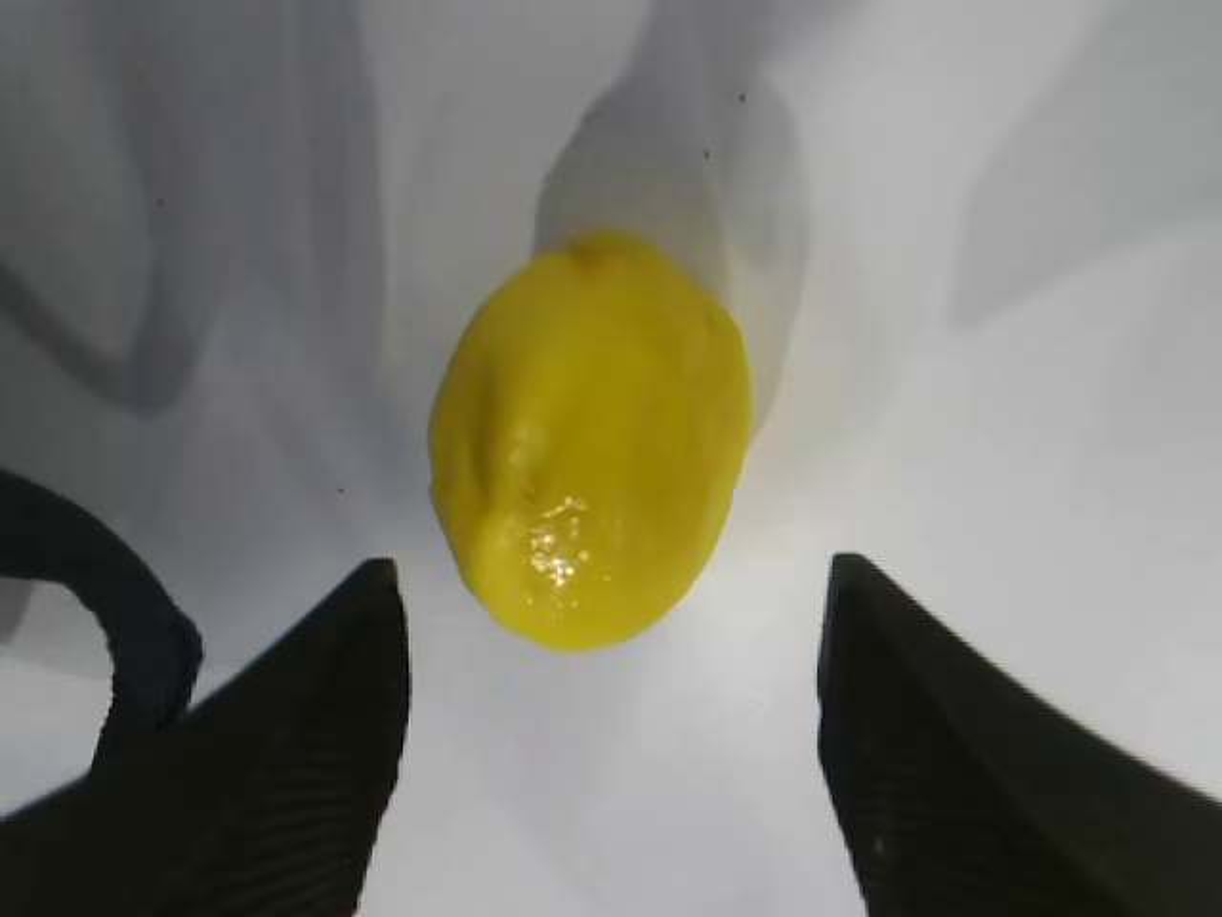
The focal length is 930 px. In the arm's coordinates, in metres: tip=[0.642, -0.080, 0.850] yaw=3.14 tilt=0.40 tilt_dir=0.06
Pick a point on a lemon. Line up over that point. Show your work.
Lemon: at (589, 438)
Where the gripper would land: (667, 524)
Error right in the image ≈ -0.012 m
Error up in the image ≈ 0.014 m
Image right, in the arm's axes = (cos(yaw), sin(yaw)) = (cos(3.14), sin(3.14)) = (-1.000, 0.002)
Image up, in the arm's axes = (-sin(yaw), cos(yaw)) = (-0.002, -1.000)
Move = error right × image right + error up × image up = -0.012 × (-1.000, 0.002) + 0.014 × (-0.002, -1.000) = (0.012, -0.014) m
Goal = tip + move = (0.642, -0.080) + (0.012, -0.014) = (0.654, -0.094) m
Distance to move = √(0.012² + (-0.014)²) = 0.018 m
Lined up already (within 0.02 m)? 0.018 < 0.02, so yes
